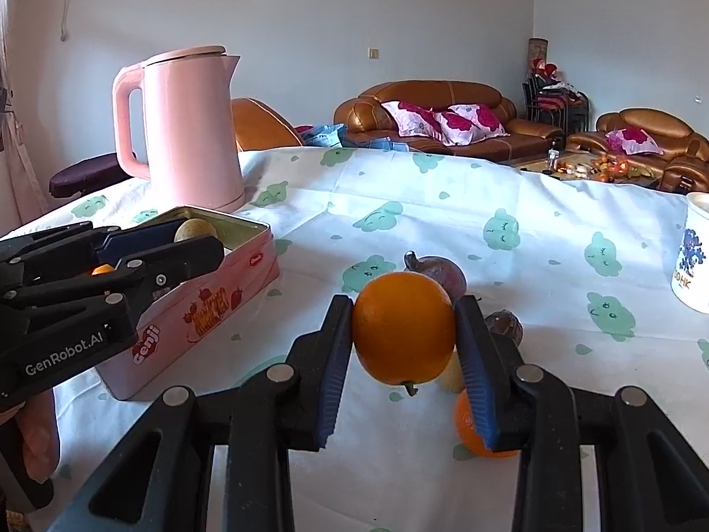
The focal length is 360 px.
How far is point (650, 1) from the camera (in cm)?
277.7
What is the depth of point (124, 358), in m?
0.16
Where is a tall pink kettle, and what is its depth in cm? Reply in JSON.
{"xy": [193, 161], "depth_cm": 40.0}
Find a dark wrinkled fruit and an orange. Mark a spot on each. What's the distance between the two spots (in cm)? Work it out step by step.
Dark wrinkled fruit: pixel (501, 322), depth ≈ 21.2 cm
Orange: pixel (401, 315), depth ≈ 10.8 cm
Difference in the image plane ≈ 7.3 cm
Depth difference = 21.2 − 10.8 = 10.4 cm
Total distance = √(difference in the image plane² + depth difference²) = √(7.3² + 10.4²) = 12.7 cm
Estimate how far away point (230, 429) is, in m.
0.06
